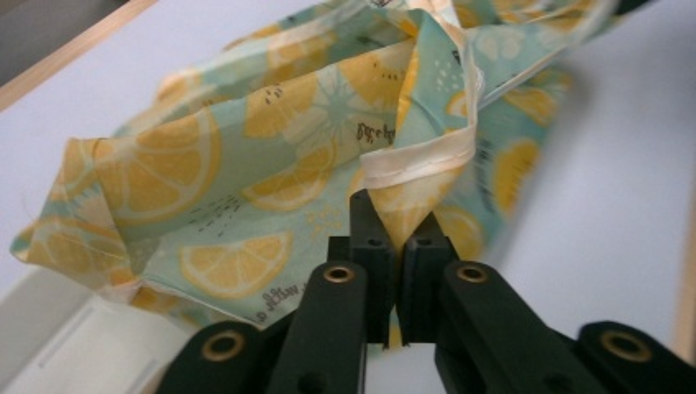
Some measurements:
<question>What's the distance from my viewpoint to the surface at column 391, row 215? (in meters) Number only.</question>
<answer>0.091</answer>
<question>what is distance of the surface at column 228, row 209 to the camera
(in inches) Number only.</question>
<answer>6.6</answer>
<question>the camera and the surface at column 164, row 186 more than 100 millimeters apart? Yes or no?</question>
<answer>Yes.</answer>
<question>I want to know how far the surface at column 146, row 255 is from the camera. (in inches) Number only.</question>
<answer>5.9</answer>
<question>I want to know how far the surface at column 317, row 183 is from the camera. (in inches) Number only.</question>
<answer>7.1</answer>
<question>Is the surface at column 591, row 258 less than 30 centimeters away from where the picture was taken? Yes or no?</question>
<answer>Yes.</answer>
